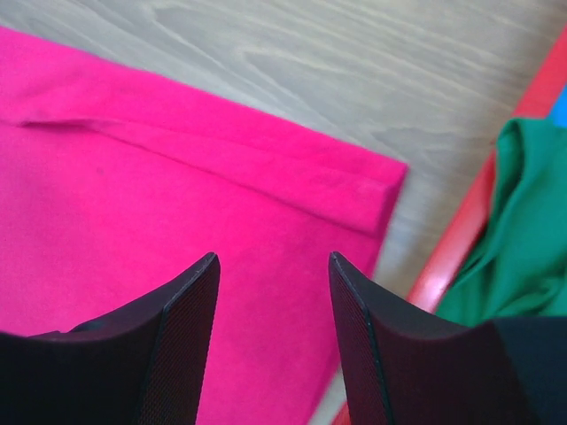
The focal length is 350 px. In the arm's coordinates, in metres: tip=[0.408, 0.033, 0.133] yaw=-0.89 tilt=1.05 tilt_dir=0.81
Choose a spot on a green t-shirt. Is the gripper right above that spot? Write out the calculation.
Green t-shirt: at (512, 274)
Where the gripper would land: (312, 264)
Gap right in the picture: about 0.113 m
Gap up in the picture: about -0.009 m
Picture right, in the arm's axes = (cos(yaw), sin(yaw)) = (cos(-0.89), sin(-0.89)) = (0.629, -0.777)
Picture up, in the arm's axes = (-sin(yaw), cos(yaw)) = (0.777, 0.629)
Move = gap right * picture right + gap up * picture up = 0.113 * (0.629, -0.777) + (-0.009) * (0.777, 0.629) = (0.064, -0.093) m
Goal = tip + move = (0.408, 0.033) + (0.064, -0.093) = (0.472, -0.060) m
Length of the move = sqrt(0.064^2 + (-0.093)^2) = 0.113 m
Lined up (within 0.02 m)? 0.113 >= 0.02, so no
